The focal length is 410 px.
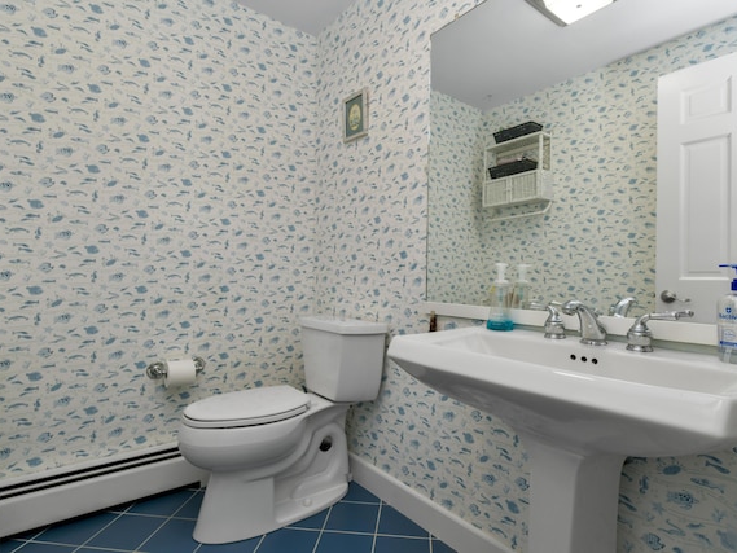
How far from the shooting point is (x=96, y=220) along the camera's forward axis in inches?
65.6

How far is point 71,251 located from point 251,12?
1378 mm

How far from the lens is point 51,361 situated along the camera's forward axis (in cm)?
159

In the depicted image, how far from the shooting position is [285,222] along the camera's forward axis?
84.2 inches

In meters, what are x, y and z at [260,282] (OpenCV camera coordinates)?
(-0.53, 0.03, 2.06)

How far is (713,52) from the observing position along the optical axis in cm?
91

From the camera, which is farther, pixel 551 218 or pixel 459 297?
pixel 459 297

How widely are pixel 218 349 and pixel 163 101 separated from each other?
43.7 inches

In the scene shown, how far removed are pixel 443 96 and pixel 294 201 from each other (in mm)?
962

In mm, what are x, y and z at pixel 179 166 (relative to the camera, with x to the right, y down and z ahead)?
(-829, -483, 1841)

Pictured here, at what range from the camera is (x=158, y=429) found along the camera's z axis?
1.80m

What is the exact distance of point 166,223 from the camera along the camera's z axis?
5.96 ft

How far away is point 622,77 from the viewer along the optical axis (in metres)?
1.05

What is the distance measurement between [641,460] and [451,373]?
575 mm

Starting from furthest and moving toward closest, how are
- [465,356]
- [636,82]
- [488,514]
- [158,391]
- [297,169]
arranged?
[297,169] → [158,391] → [488,514] → [636,82] → [465,356]

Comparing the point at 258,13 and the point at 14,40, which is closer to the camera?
the point at 14,40

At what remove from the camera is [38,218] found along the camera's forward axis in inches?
61.5

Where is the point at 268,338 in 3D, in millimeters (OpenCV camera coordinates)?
(-498, 311, 2089)

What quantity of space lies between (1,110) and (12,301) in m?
0.68

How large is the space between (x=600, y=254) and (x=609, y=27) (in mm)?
603

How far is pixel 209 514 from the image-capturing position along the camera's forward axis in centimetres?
148

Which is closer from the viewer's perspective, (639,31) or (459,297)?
(639,31)

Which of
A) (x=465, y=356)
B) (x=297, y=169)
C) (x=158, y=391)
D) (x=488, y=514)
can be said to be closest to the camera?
(x=465, y=356)
